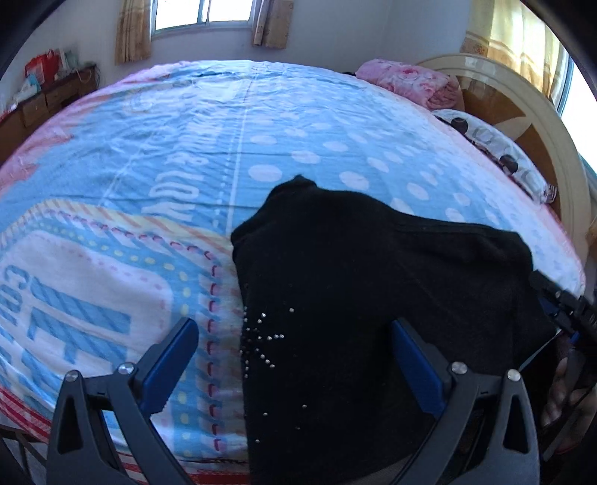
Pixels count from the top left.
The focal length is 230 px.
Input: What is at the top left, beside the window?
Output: It is a tan curtain.
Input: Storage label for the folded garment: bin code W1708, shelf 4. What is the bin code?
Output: Bin code W1708
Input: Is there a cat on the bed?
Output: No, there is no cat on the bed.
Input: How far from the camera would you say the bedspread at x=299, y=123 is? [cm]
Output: 29 centimeters
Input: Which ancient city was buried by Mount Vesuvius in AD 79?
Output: Pompeii was buried by the eruption of Mount Vesuvius in AD 79.
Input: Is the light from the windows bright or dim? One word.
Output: Bright
